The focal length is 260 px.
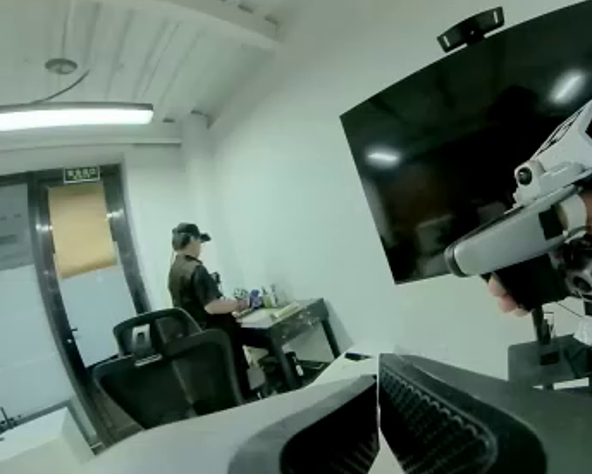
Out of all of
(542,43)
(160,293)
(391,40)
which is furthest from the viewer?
(160,293)

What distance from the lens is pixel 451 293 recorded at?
115.6 cm

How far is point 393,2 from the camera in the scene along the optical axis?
3.587ft

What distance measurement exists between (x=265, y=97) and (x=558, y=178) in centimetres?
219.4

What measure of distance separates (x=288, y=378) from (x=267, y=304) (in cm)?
83.1

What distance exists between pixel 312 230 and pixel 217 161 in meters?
1.460

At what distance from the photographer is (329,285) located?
1.804 meters

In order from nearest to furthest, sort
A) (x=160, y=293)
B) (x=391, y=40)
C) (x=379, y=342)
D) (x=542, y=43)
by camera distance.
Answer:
(x=542, y=43) < (x=391, y=40) < (x=379, y=342) < (x=160, y=293)

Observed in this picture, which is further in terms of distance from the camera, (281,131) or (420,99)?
(281,131)

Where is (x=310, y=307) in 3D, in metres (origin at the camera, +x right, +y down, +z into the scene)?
(0.089, 0.485, 1.773)

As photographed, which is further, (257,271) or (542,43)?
(257,271)

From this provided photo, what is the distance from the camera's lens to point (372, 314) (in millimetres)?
1568

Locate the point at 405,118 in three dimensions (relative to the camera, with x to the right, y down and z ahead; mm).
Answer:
(352, -411, 777)

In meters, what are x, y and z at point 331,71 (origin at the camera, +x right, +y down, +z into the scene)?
(0.174, -1.054, 1.490)

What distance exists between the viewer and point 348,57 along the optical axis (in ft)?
4.521

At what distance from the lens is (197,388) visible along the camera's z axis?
2.969 ft

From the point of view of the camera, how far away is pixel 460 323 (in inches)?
44.91

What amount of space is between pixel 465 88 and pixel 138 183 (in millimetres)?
2845

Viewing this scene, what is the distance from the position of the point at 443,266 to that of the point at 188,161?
270.0cm

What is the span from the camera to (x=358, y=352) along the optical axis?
4.912 feet

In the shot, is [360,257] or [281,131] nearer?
[360,257]

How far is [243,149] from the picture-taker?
2.311 m

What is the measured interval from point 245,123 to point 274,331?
5.656ft
